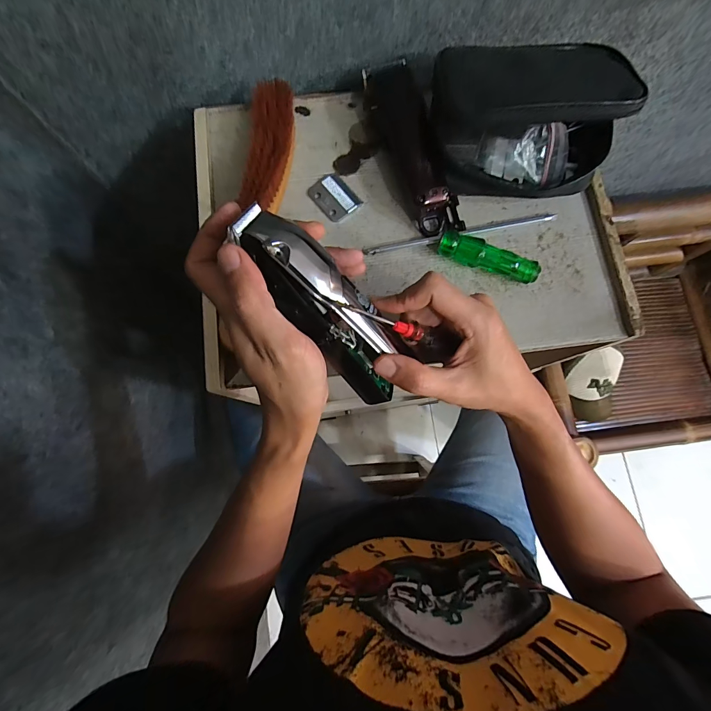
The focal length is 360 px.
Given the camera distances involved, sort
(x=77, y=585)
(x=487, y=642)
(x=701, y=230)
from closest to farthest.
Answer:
(x=487, y=642), (x=77, y=585), (x=701, y=230)

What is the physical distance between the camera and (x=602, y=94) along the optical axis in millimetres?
273

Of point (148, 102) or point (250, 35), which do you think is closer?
point (250, 35)

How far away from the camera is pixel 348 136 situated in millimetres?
373

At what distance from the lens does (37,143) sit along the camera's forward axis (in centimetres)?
43.2

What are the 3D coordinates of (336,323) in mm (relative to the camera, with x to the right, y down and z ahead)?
(-13, -22, 253)

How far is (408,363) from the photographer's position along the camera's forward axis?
0.25 m

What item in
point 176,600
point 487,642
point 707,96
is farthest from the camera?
point 707,96

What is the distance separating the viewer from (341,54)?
1.225 ft

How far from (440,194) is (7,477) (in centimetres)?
49.6

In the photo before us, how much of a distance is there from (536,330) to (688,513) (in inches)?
61.32

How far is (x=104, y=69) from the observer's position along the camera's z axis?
35.8 centimetres

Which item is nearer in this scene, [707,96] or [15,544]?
[15,544]

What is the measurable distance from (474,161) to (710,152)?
1.779 feet

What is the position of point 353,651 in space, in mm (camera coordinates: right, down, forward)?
(-1, 191, 232)

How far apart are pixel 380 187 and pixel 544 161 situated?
14.8 cm

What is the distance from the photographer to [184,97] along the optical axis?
0.40 meters

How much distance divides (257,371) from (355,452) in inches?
39.74

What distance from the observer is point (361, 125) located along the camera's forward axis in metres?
0.38

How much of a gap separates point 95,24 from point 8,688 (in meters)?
0.60

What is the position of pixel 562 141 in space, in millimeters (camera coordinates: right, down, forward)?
(172, -177, 298)

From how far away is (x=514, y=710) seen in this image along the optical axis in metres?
0.19

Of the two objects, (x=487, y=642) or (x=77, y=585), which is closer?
(x=487, y=642)
